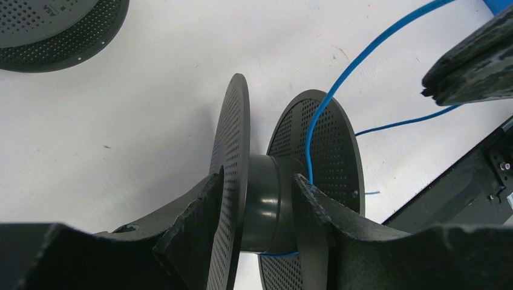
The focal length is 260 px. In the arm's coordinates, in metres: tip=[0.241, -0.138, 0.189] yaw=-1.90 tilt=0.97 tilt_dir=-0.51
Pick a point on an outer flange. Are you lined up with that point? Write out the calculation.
Outer flange: at (236, 182)
Where the gripper would land if lowered vertically: (252, 179)
Offset right in the picture: about -0.015 m
Offset up in the picture: about 0.000 m
Picture right, in the arm's axes = (cos(yaw), sin(yaw)) = (cos(-1.90), sin(-1.90)) = (-0.323, -0.946)
Picture up, in the arm's axes = (-sin(yaw), cos(yaw)) = (0.946, -0.323)
Move = offset right * picture right + offset up * picture up = -0.015 * (-0.323, -0.946) + 0.000 * (0.946, -0.323) = (0.005, 0.014) m
New position = tip + move = (0.241, -0.138) + (0.005, 0.014) = (0.246, -0.124) m
Length of the move = sqrt(0.005^2 + 0.014^2) = 0.015 m
Lined up (within 0.02 m)? 0.015 < 0.02, so yes
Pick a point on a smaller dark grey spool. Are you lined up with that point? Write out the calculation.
Smaller dark grey spool: at (268, 234)
Where the gripper would land if lowered vertically: (252, 179)
Offset right in the picture: about 0.011 m
Offset up in the picture: about -0.034 m
Picture right, in the arm's axes = (cos(yaw), sin(yaw)) = (cos(-1.90), sin(-1.90)) = (-0.323, -0.946)
Picture up, in the arm's axes = (-sin(yaw), cos(yaw)) = (0.946, -0.323)
Move = offset right * picture right + offset up * picture up = 0.011 * (-0.323, -0.946) + (-0.034) * (0.946, -0.323) = (-0.036, 0.001) m
New position = tip + move = (0.241, -0.138) + (-0.036, 0.001) = (0.205, -0.137) m
Length of the move = sqrt((-0.036)^2 + 0.001^2) = 0.036 m
Lined up (within 0.02 m)? 0.036 >= 0.02, so no
